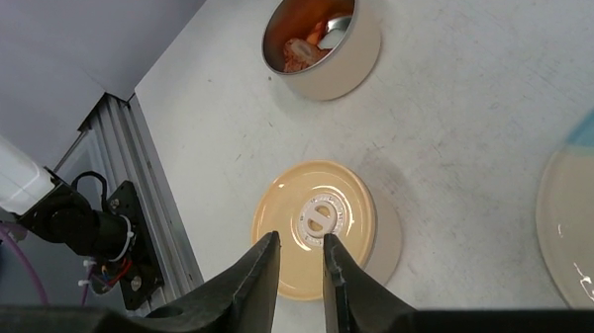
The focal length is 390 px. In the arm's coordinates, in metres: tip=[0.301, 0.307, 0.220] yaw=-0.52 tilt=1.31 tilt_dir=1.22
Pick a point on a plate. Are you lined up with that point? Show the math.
Plate: at (586, 192)
Going straight down, the gripper lands at: (441, 299)
Gap right in the image ≈ 0.111 m
Gap up in the image ≈ 0.065 m
Image right, in the arm's axes = (cos(yaw), sin(yaw)) = (cos(-0.52), sin(-0.52)) = (0.868, -0.497)
Image up, in the arm's axes = (-sin(yaw), cos(yaw)) = (0.497, 0.868)
Move = gap right * image right + gap up * image up = 0.111 * (0.868, -0.497) + 0.065 * (0.497, 0.868) = (0.129, 0.001) m
Target = tip + move = (0.301, 0.307) + (0.129, 0.001) = (0.430, 0.308) m
Length of the move = sqrt(0.129^2 + 0.001^2) = 0.129 m
Lined up (within 0.02 m)? 0.129 >= 0.02, so no
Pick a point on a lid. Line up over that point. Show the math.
Lid: at (318, 198)
Going straight down, the gripper lands at: (441, 299)
Gap right in the image ≈ -0.072 m
Gap up in the image ≈ 0.077 m
Image right, in the arm's axes = (cos(yaw), sin(yaw)) = (cos(-0.52), sin(-0.52)) = (0.868, -0.497)
Image up, in the arm's axes = (-sin(yaw), cos(yaw)) = (0.497, 0.868)
Move = gap right * image right + gap up * image up = -0.072 * (0.868, -0.497) + 0.077 * (0.497, 0.868) = (-0.024, 0.103) m
Target = tip + move = (0.301, 0.307) + (-0.024, 0.103) = (0.277, 0.410) m
Length of the move = sqrt((-0.024)^2 + 0.103^2) = 0.106 m
Lined up already (within 0.02 m)? 0.106 >= 0.02, so no
